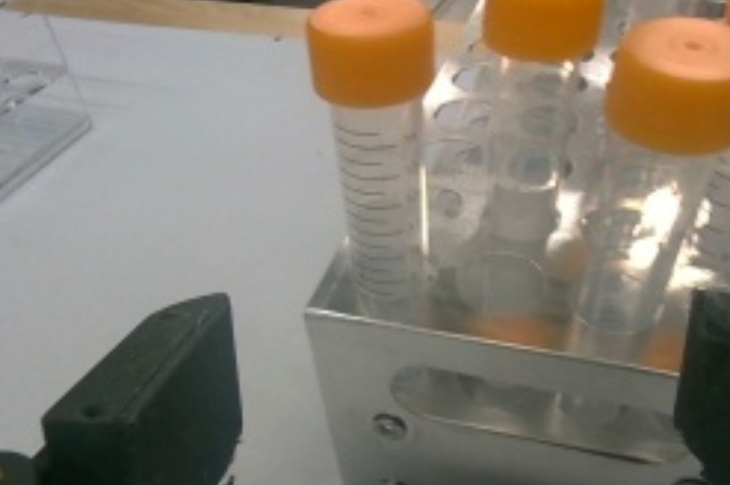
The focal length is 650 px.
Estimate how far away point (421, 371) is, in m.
0.144
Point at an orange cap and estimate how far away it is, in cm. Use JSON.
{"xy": [367, 31], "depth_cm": 9.8}
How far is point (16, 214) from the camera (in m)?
0.289
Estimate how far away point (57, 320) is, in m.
0.240
